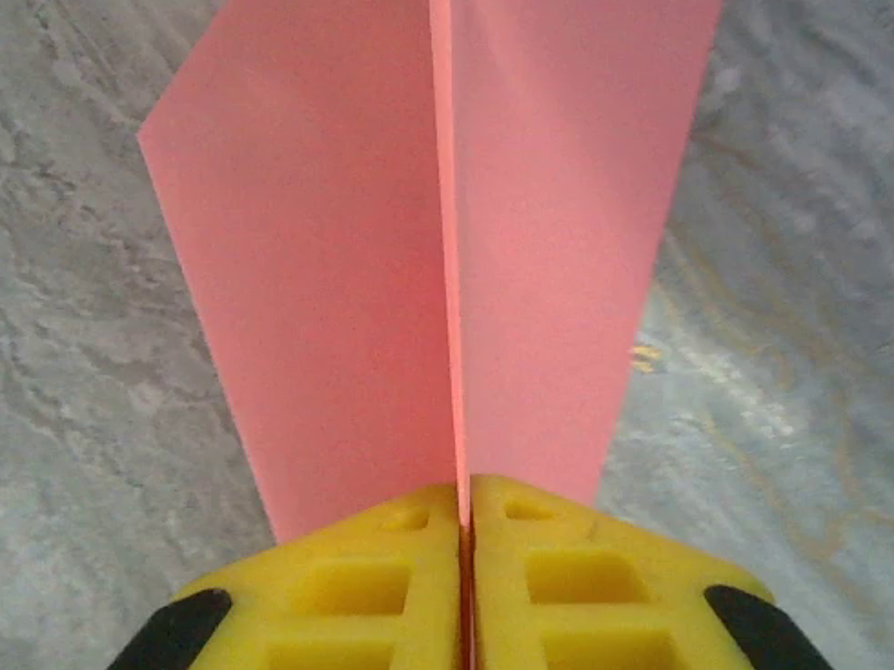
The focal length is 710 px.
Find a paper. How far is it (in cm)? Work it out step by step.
Pixel: (416, 212)
Opposite edges: (157, 106), (659, 232)
Apparent size = √((659 - 157)² + (232 - 106)²) = 518 px
True size ≈ 9.8 cm
Distance from the camera = focal length × true size / apparent size = 710 × 9.8 / 518 = 13.4 cm
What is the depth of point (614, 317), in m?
0.13
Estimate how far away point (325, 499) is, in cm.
11.2
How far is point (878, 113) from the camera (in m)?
0.17
